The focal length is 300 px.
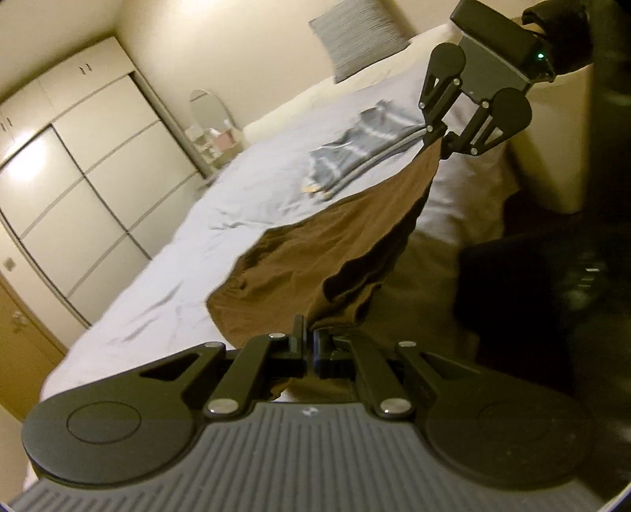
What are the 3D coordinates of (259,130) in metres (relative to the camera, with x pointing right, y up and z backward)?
(-0.329, 0.766, -1.717)

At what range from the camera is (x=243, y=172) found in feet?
3.706

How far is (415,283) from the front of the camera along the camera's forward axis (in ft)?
1.108

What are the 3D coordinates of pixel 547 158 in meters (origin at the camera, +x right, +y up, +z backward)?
(0.743, 0.300, -0.674)

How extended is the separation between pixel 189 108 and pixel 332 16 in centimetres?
158.7

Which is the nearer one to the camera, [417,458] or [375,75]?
[417,458]

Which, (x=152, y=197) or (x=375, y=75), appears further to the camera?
(x=152, y=197)

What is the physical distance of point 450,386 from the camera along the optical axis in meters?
0.063

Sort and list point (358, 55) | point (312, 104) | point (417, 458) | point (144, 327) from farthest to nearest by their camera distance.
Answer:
point (312, 104) → point (358, 55) → point (144, 327) → point (417, 458)

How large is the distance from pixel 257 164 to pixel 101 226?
67.97 inches

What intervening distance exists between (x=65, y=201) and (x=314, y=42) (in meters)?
2.168

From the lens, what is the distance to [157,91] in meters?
2.156

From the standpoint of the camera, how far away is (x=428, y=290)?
0.343 metres

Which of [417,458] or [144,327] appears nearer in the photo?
[417,458]

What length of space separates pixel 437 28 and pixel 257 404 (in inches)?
52.42

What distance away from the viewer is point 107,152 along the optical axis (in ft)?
6.374

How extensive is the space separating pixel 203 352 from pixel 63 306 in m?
2.547

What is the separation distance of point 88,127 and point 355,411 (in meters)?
2.813

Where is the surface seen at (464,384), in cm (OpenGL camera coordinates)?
(3.9, -3.4, -6.3)

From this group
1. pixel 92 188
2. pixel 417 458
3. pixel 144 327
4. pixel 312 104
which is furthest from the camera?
pixel 92 188

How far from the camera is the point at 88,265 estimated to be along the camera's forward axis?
186.6 cm

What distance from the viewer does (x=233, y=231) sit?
872mm

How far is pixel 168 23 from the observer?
151.4cm
